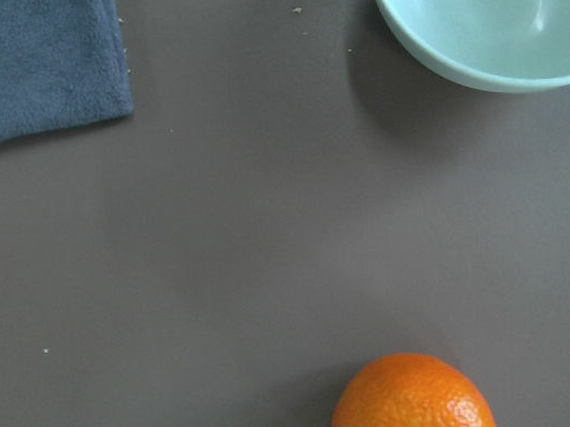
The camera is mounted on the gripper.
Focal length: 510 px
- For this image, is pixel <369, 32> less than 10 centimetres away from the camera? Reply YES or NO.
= NO.
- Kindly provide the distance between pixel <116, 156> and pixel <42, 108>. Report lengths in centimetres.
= 4.3
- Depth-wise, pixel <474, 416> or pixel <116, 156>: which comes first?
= pixel <474, 416>
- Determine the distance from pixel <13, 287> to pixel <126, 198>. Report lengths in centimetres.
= 7.5
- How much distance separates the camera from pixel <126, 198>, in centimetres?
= 27.0
